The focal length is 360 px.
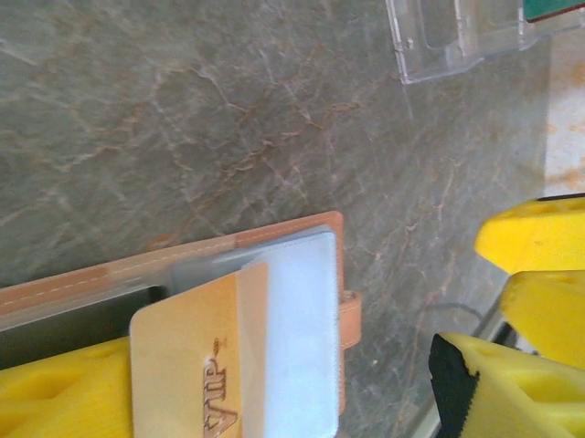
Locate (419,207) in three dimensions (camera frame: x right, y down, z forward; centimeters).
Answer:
(8.4, -0.8, 22.9)

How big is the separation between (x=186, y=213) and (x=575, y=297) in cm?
11.6

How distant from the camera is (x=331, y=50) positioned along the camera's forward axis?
0.511 ft

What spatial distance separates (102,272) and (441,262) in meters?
0.235

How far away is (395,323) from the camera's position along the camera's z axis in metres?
0.223

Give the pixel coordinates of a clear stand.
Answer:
[439, 36]

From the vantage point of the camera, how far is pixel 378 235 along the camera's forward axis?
0.651 feet

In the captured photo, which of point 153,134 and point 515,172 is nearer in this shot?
point 153,134

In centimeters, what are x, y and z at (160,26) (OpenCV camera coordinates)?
(-3.7, -5.6, 10.3)

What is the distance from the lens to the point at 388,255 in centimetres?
20.8

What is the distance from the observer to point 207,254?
122mm

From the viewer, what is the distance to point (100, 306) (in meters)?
0.097

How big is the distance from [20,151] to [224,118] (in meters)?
0.059

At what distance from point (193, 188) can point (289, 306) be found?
2.14 inches

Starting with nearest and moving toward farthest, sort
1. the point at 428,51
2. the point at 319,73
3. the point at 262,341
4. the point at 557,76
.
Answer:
the point at 262,341, the point at 319,73, the point at 428,51, the point at 557,76

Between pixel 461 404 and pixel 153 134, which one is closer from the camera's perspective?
pixel 461 404

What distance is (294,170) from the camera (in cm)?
14.8

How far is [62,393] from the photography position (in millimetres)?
64

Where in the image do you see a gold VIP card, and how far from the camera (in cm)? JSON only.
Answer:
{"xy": [196, 365], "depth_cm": 9.7}
